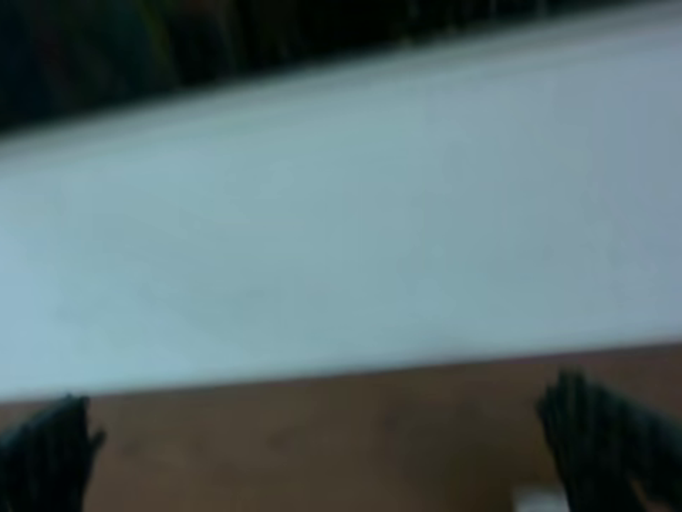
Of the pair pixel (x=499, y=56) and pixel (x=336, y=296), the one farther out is pixel (x=336, y=296).
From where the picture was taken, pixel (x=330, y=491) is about 0.490 metres away.
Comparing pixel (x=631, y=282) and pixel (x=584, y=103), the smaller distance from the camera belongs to pixel (x=584, y=103).
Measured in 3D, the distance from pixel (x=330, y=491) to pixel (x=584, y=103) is 0.467 metres.
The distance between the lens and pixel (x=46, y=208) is 0.518 metres.
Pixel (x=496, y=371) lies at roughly 0.596 metres from the camera.
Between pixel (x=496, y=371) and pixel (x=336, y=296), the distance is 0.223 metres.
